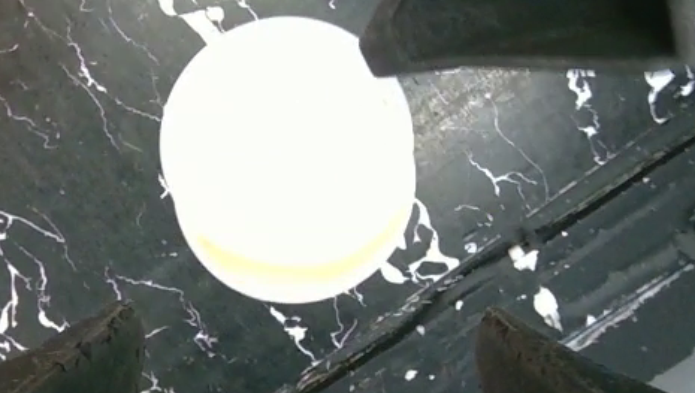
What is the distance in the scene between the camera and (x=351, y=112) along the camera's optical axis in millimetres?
224

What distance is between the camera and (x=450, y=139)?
352 mm

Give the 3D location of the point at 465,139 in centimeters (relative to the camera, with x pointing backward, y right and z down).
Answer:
(-35.3, 6.3, -3.0)

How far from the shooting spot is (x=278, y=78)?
0.22m

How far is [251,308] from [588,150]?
206 millimetres

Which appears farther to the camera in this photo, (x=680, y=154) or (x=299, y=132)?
(x=680, y=154)

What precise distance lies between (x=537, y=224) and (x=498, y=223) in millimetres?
24

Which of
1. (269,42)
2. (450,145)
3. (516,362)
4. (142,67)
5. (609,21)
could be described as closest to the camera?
(516,362)

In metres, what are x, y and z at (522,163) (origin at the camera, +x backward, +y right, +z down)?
(-0.360, 0.095, -0.018)

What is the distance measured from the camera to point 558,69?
0.498ft

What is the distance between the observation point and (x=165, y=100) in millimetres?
328

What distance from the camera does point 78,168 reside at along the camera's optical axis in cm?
33.0

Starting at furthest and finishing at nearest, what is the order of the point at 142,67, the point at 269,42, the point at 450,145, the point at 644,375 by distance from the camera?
the point at 644,375
the point at 450,145
the point at 142,67
the point at 269,42

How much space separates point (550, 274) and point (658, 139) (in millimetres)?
95

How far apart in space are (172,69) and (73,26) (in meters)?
0.05

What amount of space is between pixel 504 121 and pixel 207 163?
189 mm

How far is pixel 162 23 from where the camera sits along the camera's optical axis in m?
0.32

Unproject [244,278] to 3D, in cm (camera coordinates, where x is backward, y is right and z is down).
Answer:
(-22.9, -3.7, 2.9)

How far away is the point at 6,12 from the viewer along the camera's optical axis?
0.31 metres

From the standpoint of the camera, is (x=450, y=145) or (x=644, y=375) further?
(x=644, y=375)

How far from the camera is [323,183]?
8.87 inches

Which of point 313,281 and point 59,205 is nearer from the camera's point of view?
point 313,281

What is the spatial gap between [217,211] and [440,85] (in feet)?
0.54
